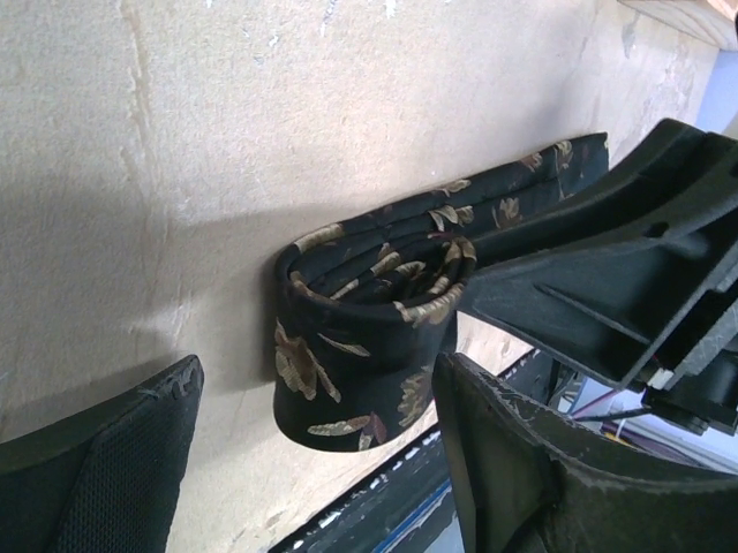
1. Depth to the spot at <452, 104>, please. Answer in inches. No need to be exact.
Close to 9 inches.
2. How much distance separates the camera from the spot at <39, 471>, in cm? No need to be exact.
The depth is 7 centimeters.
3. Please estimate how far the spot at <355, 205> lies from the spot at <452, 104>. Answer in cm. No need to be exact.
About 7 centimeters, straight-line.
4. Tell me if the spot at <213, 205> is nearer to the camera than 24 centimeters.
yes
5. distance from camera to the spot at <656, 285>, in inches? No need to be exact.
I'd estimate 8 inches.
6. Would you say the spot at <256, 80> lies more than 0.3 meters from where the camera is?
no
